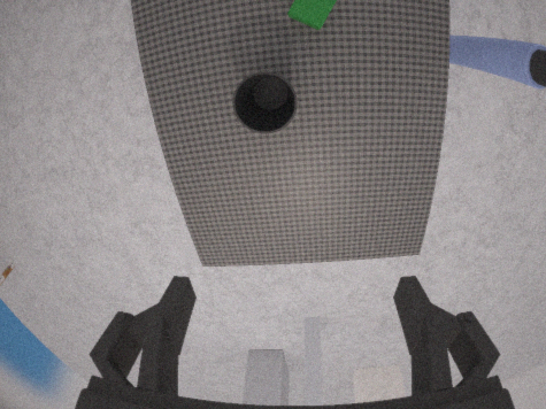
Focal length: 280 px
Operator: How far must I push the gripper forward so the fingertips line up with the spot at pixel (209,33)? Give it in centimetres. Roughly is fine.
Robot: 38
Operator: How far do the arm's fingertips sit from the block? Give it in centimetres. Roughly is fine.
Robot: 36
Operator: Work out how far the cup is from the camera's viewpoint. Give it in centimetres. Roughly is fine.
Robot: 42
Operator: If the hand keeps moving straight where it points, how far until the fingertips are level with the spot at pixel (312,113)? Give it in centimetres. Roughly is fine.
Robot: 38
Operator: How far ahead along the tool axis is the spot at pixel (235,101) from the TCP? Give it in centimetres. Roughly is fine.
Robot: 29
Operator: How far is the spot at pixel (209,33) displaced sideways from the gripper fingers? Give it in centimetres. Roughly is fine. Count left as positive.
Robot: 13
